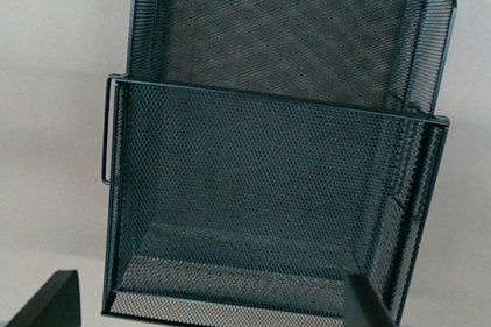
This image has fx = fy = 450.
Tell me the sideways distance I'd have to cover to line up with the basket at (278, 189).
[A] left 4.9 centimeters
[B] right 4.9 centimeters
B
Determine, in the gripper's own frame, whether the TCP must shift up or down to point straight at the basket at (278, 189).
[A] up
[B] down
B
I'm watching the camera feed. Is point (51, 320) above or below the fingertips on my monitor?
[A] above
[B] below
B
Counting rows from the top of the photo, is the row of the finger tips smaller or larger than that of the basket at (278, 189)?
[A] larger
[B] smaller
A
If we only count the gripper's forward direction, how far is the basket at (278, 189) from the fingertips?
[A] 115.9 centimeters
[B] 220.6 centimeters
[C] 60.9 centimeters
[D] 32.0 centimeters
D
